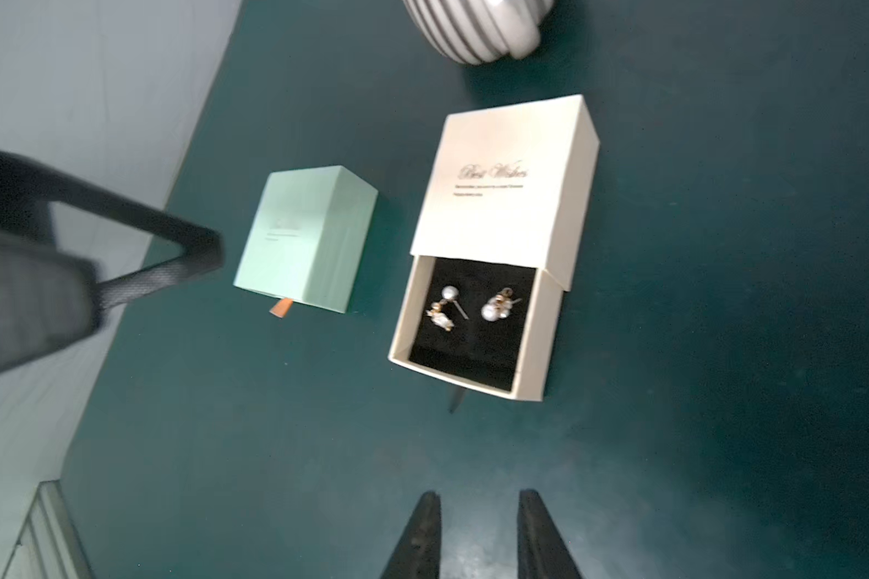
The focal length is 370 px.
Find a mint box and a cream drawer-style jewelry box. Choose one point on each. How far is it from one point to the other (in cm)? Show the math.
Mint box: at (301, 257), depth ≈ 25.7 cm
Cream drawer-style jewelry box: at (506, 199), depth ≈ 17.8 cm
Offset across the image ≈ 13.4 cm
Depth offset = 25.7 - 17.8 = 7.9 cm
Distance = sqrt(offset across the image^2 + depth offset^2) = sqrt(13.4^2 + 7.9^2) = 15.6 cm
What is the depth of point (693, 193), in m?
0.174
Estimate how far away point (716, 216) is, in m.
0.167
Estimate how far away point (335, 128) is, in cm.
34.5
